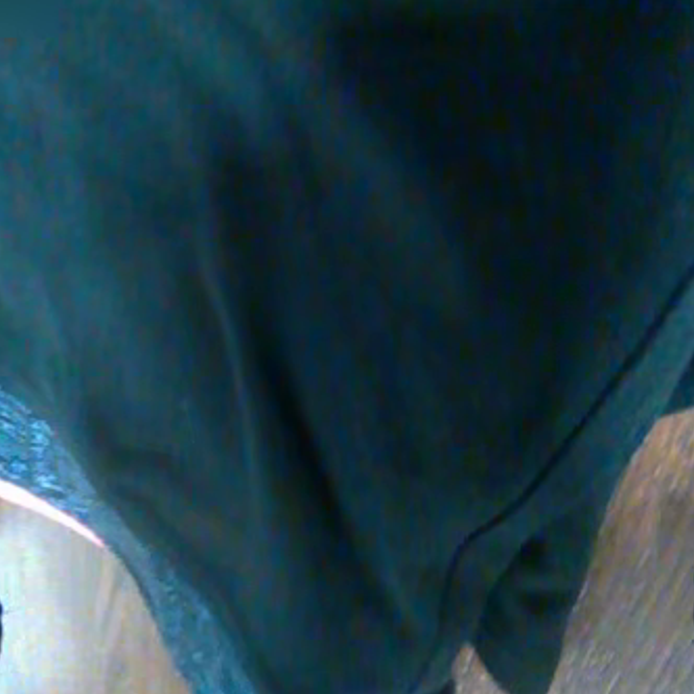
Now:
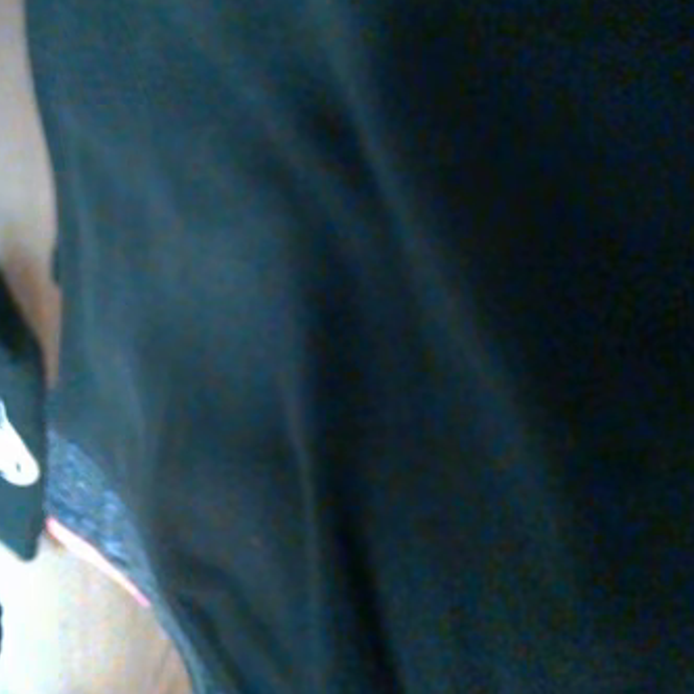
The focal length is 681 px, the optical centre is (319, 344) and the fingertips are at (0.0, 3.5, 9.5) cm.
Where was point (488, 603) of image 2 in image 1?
[407, 376]
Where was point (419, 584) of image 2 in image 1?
[340, 390]
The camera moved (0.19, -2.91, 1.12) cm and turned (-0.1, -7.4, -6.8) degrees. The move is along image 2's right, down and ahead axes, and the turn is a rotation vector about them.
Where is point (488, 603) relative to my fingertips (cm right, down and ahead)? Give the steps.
In image 1: (407, 376)
Lens distortion: small
With the camera's turn undone = (407, 376) rotated by (0.1, 7.4, 6.8) degrees = (494, 391)
Parallax in y = 391 - 603 = -212 px
Pixels from centre = 391 - 344 = 47 px
Depth = (focal length * move down - pixels from centre * move ahead) / parallax = (681 * (-2.91) - 47 * 1.12) / (-212) = (-1981.71 - 52.64) / (-212) = -2034.35 / (-212) = 9.6 cm
Right of the camera = (x - centre x) * depth / focal length = (488 - 319) * 9.6 / 681 = 2.4 cm
Down from the camera = (y - centre y) * depth / focal length = (603 - 344) * 9.6 / 681 = 3.7 cm
Offset = (right, down, depth) - fingertips = (2.4, 3.7, 9.6) - (0.0, 3.5, 9.5) = (2.4, 0.2, 0.1) cm
Between the fingers? maybe
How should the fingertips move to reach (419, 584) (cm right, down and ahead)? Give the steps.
In image 1: (340, 390)
Lens distortion: small
With the camera's turn undone = (340, 390) rotated by (0.1, 7.4, 6.8) degrees = (423, 397)
Parallax in y = 397 - 584 = -187 px
Pixels from centre = 397 - 344 = 53 px
Depth = (focal length * move down - pixels from centre * move ahead) / parallax = (681 * (-2.91) - 53 * 1.12) / (-187) = (-1981.71 - 59.36) / (-187) = -2041.07 / (-187) = 10.9 cm
Right of the camera = (x - centre x) * depth / focal length = (419 - 319) * 10.9 / 681 = 1.6 cm
Down from the camera = (y - centre y) * depth / focal length = (584 - 344) * 10.9 / 681 = 3.8 cm
Offset = (right, down, depth) - fingertips = (1.6, 3.8, 10.9) - (0.0, 3.5, 9.5) = (1.6, 0.3, 1.4) cm
Between the fingers? maybe
